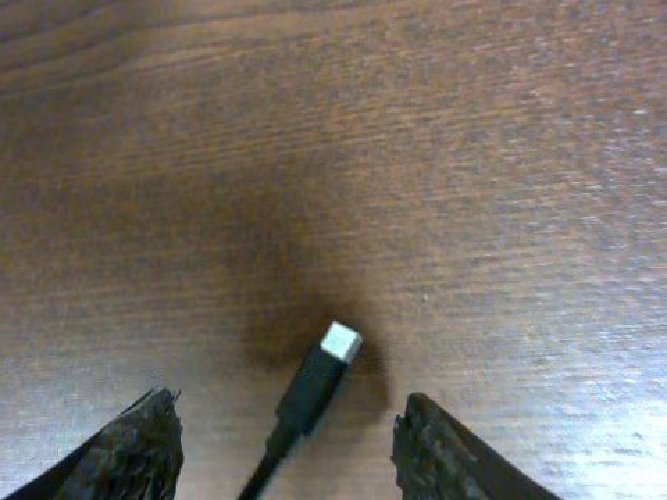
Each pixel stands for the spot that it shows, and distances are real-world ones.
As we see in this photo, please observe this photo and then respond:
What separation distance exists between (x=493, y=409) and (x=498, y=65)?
0.078m

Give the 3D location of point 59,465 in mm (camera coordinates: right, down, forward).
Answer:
(-38, 30, 58)

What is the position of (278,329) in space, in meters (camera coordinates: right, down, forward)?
(-0.014, 0.020, 0.112)

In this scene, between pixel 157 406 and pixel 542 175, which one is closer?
pixel 157 406

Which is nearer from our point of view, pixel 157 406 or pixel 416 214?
pixel 157 406

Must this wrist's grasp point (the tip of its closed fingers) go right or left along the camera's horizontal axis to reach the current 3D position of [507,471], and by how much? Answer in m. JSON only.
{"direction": "right", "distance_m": 0.033}

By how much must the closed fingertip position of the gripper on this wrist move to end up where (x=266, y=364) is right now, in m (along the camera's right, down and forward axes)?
(-0.008, -0.006, 0.018)

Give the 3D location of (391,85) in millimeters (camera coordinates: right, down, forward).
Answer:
(13, -38, 106)

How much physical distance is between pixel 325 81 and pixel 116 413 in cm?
10.3

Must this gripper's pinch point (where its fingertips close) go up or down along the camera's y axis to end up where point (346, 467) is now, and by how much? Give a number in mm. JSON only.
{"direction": "down", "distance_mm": 19}

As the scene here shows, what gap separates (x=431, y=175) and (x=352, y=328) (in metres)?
0.041

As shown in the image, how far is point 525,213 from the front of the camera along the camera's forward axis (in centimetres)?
10.5

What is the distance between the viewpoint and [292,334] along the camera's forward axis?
0.366 ft

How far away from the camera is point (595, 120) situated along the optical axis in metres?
0.103

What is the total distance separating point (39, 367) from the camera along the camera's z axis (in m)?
0.119

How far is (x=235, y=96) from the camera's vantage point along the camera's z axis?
0.109 m

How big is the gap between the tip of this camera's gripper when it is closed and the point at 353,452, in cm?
2.7

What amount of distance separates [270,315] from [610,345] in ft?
0.254

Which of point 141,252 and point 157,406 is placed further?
point 141,252

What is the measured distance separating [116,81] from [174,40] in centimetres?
1.9

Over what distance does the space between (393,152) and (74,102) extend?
0.278ft

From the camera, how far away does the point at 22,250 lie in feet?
0.385

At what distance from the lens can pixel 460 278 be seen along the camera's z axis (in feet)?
0.351

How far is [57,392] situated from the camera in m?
0.119

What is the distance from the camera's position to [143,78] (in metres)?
0.111
